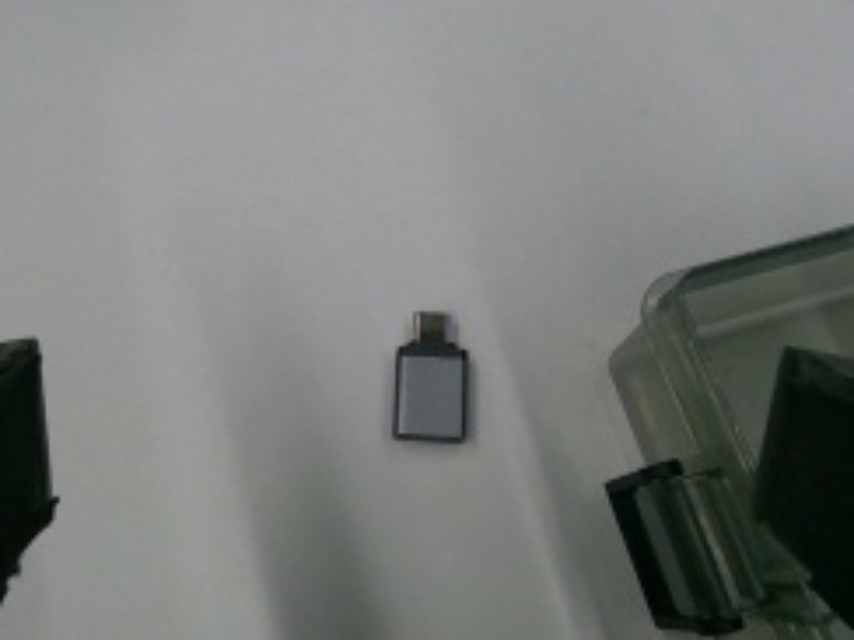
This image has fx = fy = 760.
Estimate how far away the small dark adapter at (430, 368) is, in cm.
15.8
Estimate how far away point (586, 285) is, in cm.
16.3
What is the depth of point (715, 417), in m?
0.114
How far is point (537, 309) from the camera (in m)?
0.162
